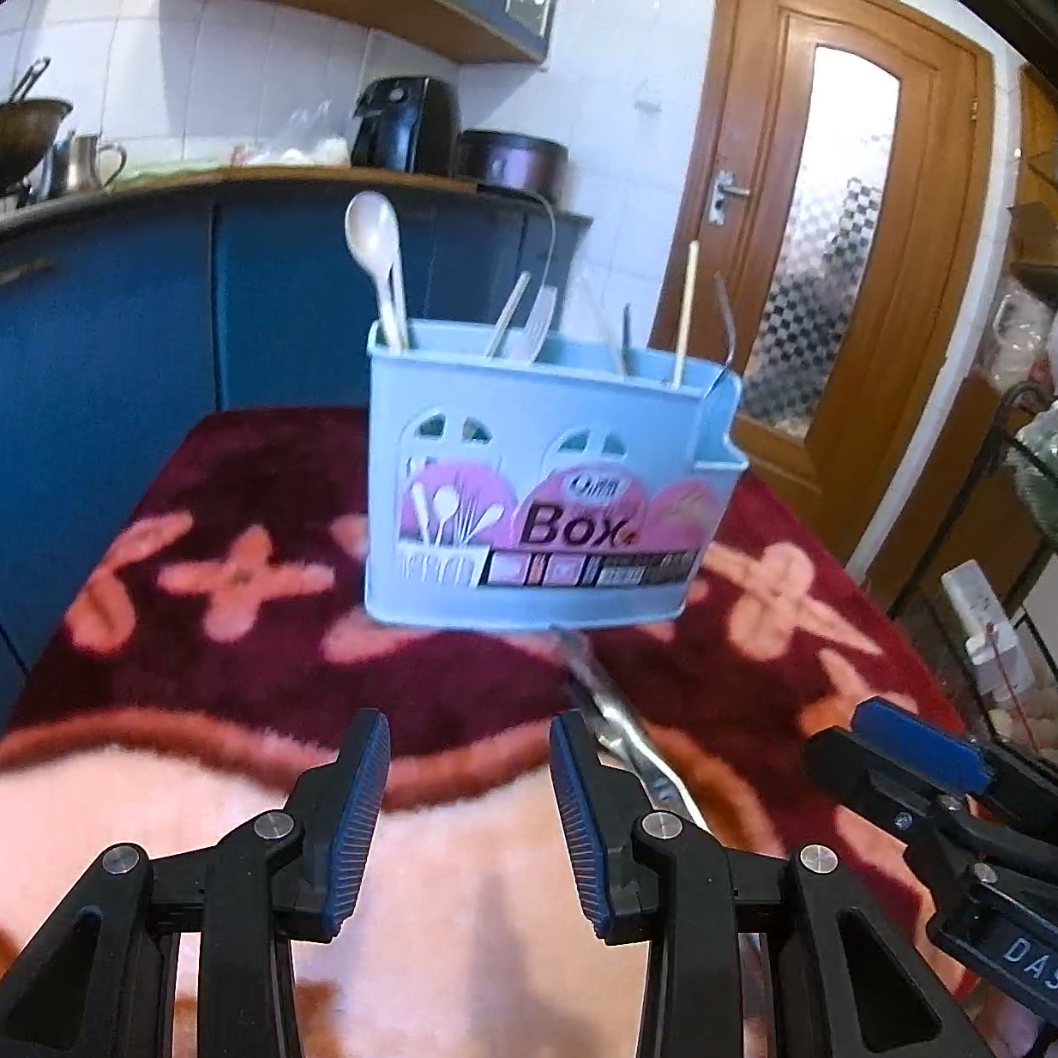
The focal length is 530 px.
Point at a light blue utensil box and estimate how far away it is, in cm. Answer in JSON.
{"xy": [562, 489], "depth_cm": 22.4}
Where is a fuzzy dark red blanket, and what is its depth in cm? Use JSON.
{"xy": [219, 652], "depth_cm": 23.4}
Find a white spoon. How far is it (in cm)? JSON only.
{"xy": [372, 226], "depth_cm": 22.8}
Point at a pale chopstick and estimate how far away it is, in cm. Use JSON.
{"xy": [682, 350], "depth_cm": 25.1}
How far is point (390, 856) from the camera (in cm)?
17.1
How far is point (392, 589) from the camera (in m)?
0.27
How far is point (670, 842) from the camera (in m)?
0.07
